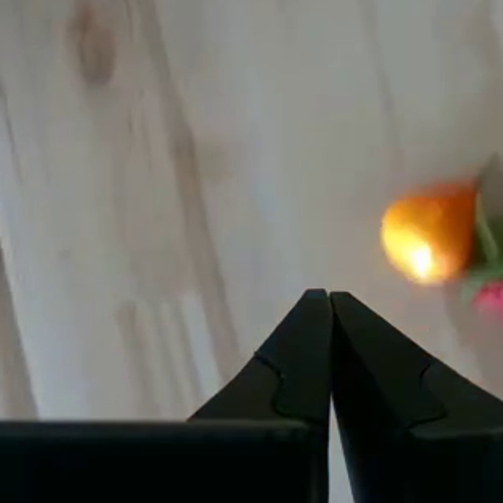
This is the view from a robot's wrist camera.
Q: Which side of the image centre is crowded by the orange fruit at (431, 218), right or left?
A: Right
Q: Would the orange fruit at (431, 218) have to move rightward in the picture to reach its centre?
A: No
